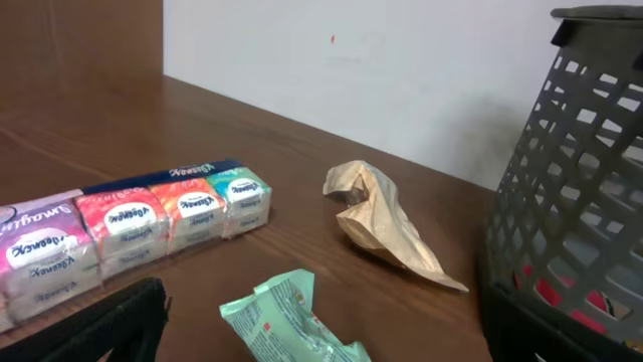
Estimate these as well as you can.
<question>Which way should you move, and how far in each direction, so you point directly at the light green packet at (271, 318)? I need it in centimeters.</question>
<answer>left by 3.7 / down by 12.0</answer>
<question>With respect to the gripper, is the tissue pack at (193, 204) located on the left or on the right?</question>
<answer>left</answer>
<question>Tell me the gap between the fingertips and the beige packet at (374, 221). I need it in centimeters. Digits only.</question>
<answer>25.4</answer>
<question>Is the light green packet at (271, 318) still farther away than 5 cm along the line the tool tip is pointing? Answer yes or no.</question>
<answer>Yes.</answer>
